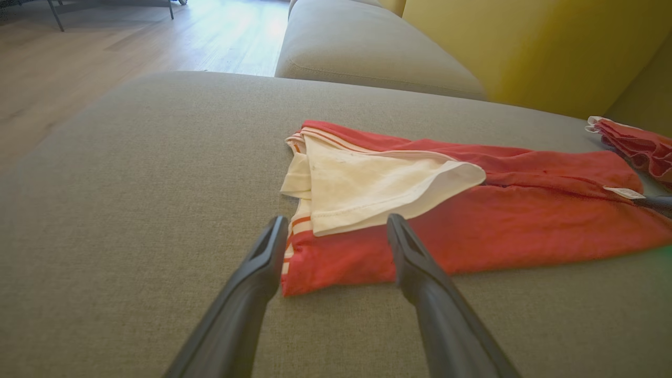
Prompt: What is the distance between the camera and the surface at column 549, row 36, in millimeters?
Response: 561mm

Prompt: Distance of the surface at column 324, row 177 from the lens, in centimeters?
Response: 21.6cm

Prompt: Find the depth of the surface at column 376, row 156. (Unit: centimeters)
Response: 25.1cm

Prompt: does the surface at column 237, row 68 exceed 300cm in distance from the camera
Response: nope

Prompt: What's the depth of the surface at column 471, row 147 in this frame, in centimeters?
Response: 28.1cm

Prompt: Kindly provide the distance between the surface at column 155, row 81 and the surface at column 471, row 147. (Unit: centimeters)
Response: 43.6cm

